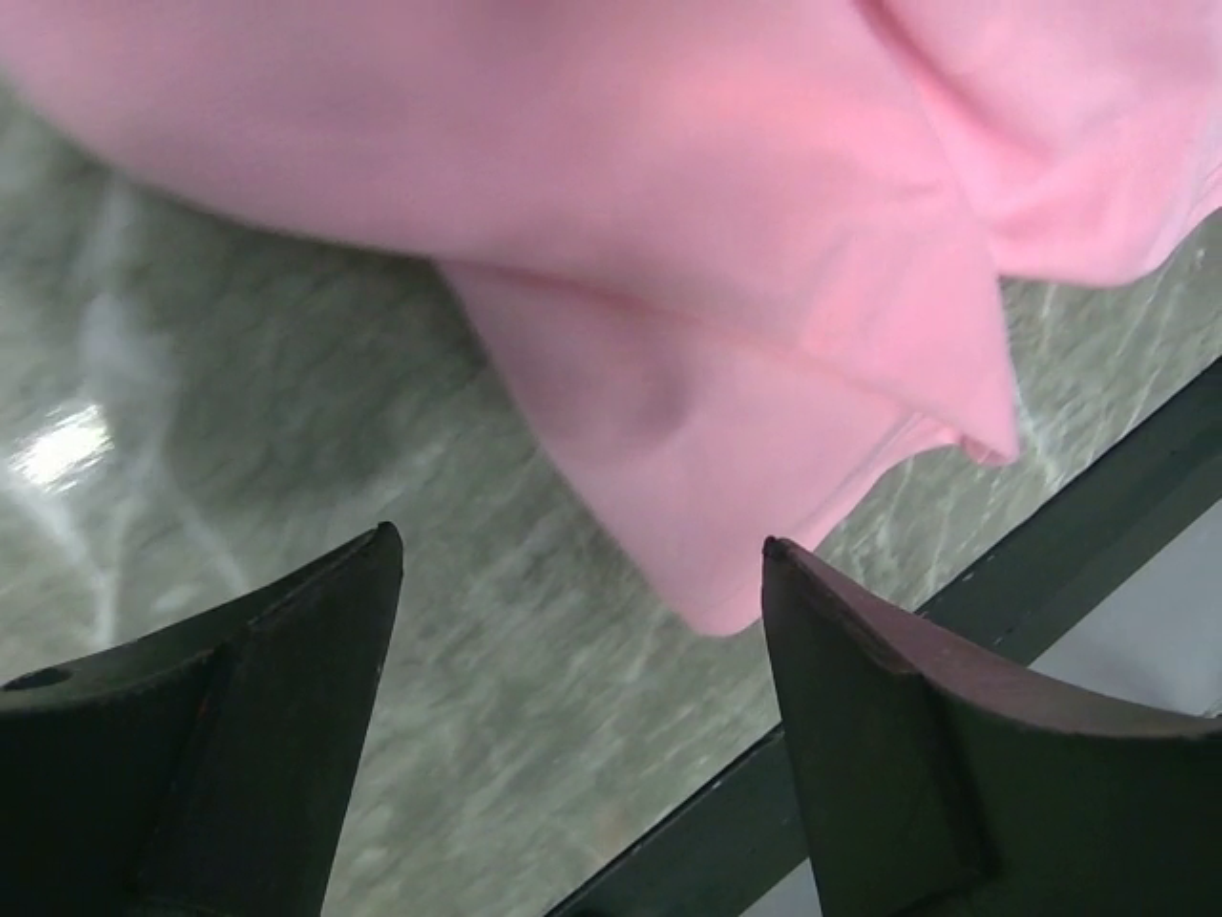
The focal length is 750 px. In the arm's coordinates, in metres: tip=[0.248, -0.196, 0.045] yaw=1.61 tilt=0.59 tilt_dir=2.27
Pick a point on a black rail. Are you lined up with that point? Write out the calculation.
Black rail: pixel (1070, 516)
Spot straight below the gripper: (511, 466)
Error right in the image ≈ 0.260 m
Error up in the image ≈ -0.096 m
Image right, in the arm's axes = (cos(yaw), sin(yaw)) = (cos(1.61), sin(1.61)) = (-0.039, 0.999)
Image up, in the arm's axes = (-sin(yaw), cos(yaw)) = (-0.999, -0.039)
Move = error right × image right + error up × image up = 0.260 × (-0.039, 0.999) + (-0.096) × (-0.999, -0.039) = (0.086, 0.263) m
Target = tip + move = (0.248, -0.196) + (0.086, 0.263) = (0.334, 0.067) m
Length of the move = √(0.086² + 0.263²) = 0.277 m
Lined up (within 0.02 m)? 0.277 ≥ 0.02, so no
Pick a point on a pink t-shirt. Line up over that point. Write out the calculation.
Pink t-shirt: pixel (764, 383)
Spot straight below the gripper: (511, 466)
Error right in the image ≈ 0.058 m
Error up in the image ≈ 0.018 m
Image right, in the arm's axes = (cos(yaw), sin(yaw)) = (cos(1.61), sin(1.61)) = (-0.039, 0.999)
Image up, in the arm's axes = (-sin(yaw), cos(yaw)) = (-0.999, -0.039)
Move = error right × image right + error up × image up = 0.058 × (-0.039, 0.999) + 0.018 × (-0.999, -0.039) = (-0.020, 0.057) m
Target = tip + move = (0.248, -0.196) + (-0.020, 0.057) = (0.228, -0.139) m
Length of the move = √((-0.020)² + 0.057²) = 0.060 m
Lined up already (within 0.02 m)? 0.060 ≥ 0.02, so no
